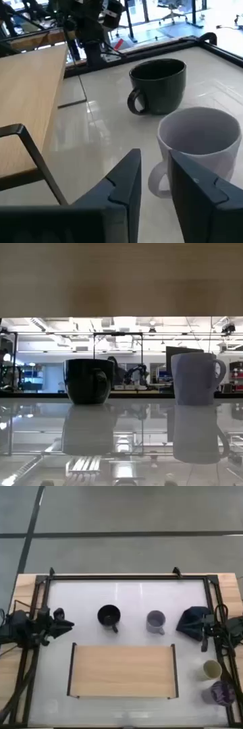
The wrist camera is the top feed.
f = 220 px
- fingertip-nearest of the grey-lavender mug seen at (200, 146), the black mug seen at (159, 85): The grey-lavender mug.
